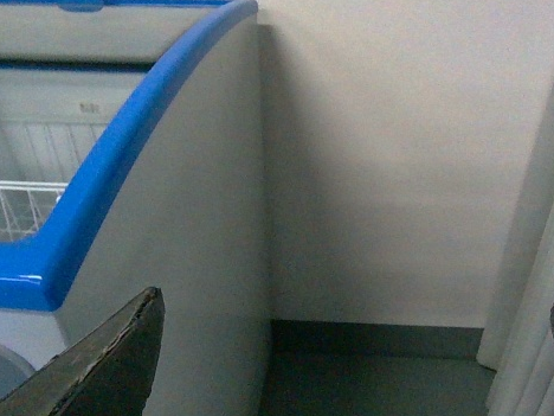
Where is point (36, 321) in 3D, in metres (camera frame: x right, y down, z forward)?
(-0.147, 0.069, 0.300)

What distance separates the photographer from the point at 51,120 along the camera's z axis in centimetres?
82.3

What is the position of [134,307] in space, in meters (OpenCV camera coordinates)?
(-0.027, 0.019, 0.093)

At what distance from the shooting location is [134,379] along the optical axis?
0.089 meters

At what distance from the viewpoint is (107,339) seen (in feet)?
0.274

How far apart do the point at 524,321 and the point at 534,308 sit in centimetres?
5.3

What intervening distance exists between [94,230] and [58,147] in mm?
602

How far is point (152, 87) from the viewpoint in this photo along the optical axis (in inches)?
16.67

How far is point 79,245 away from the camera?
1.019 ft

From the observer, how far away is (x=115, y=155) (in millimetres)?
354

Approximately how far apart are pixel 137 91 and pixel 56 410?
38.9 cm

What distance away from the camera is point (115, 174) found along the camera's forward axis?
1.140 feet

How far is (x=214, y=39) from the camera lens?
1.857 feet

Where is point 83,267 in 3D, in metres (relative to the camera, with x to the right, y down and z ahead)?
(-0.125, 0.038, 0.317)

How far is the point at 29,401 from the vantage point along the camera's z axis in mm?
71

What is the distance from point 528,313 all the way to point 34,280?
770 millimetres
